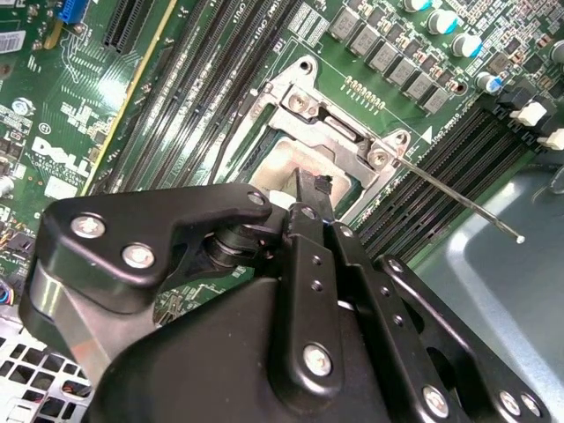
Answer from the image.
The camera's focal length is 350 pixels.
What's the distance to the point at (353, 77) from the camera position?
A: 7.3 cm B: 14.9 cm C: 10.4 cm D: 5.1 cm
B

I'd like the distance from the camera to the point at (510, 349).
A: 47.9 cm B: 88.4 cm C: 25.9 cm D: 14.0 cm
D

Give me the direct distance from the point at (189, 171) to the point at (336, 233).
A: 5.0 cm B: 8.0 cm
B

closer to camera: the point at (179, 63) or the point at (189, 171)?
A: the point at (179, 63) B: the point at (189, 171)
A

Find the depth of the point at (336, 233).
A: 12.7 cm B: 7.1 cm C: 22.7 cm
A

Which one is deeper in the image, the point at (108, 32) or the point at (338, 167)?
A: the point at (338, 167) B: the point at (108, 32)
A

